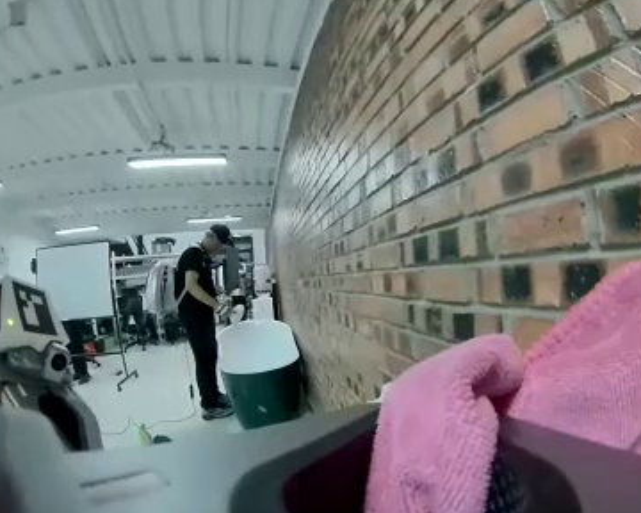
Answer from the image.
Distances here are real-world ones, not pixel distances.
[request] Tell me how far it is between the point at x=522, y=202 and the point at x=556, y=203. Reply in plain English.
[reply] The distance is about 0.041m.
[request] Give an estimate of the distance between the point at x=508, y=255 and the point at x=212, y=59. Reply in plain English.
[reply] About 2.747m, straight-line.
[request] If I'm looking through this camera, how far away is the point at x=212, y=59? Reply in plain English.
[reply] Close to 2.105m.
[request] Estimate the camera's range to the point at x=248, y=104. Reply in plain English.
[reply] Around 2.784m.
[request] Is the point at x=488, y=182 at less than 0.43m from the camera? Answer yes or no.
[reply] yes
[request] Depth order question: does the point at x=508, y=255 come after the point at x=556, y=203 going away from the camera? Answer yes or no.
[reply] yes
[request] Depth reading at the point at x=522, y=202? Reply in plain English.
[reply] Its depth is about 0.224m.
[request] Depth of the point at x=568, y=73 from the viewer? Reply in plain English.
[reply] Roughly 0.155m from the viewpoint.
